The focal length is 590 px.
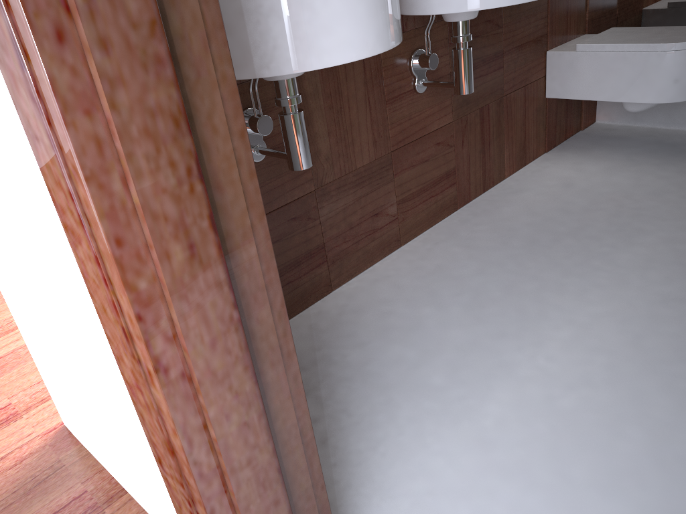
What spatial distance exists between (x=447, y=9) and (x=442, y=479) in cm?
102

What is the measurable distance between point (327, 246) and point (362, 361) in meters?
0.38

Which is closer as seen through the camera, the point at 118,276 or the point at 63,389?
the point at 118,276

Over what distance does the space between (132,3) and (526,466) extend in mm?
986

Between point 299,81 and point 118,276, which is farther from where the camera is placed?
point 299,81

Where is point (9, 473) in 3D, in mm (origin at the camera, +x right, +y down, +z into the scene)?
(-696, 453, 1241)

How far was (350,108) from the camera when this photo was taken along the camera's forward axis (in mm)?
1591

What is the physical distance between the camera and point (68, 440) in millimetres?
1305

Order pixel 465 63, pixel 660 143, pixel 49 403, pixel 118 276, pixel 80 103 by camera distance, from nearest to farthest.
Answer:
pixel 80 103, pixel 118 276, pixel 49 403, pixel 465 63, pixel 660 143

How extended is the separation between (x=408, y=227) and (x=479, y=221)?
0.86 feet

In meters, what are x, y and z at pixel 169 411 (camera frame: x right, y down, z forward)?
(-0.16, 0.14, 0.55)

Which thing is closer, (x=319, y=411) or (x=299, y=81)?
(x=319, y=411)

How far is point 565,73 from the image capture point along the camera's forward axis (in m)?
2.25

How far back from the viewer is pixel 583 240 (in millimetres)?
1776

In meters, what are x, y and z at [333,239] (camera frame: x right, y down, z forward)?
(-0.03, -0.05, 1.67)

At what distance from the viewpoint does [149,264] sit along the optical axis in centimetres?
50

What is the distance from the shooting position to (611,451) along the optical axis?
1079mm

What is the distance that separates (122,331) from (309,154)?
813mm

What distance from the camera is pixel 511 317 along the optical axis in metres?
1.49

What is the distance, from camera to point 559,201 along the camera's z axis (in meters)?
2.04

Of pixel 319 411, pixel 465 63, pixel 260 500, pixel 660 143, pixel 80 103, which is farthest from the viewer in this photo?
pixel 660 143

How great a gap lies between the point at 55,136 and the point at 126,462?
2.48 ft

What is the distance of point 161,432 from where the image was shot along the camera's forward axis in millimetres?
583
